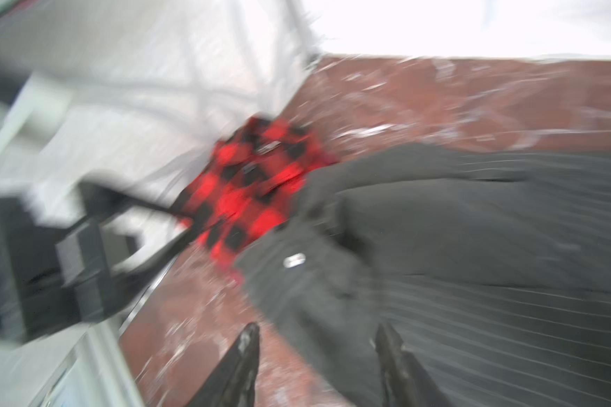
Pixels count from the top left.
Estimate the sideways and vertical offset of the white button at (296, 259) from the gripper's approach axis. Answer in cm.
Go 1.8 centimeters left and 8.8 centimeters down.
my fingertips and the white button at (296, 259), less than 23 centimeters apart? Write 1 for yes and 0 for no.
1
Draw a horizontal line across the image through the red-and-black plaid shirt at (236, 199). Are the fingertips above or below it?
In the image, the fingertips are below the red-and-black plaid shirt at (236, 199).
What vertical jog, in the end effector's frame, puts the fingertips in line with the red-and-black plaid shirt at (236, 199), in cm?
You'd move 8.0 centimeters down.
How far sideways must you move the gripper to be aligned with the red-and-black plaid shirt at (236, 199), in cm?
I'd say 11.9 centimeters left.
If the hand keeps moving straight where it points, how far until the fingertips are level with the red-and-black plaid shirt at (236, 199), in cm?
It's 27.0 centimeters.
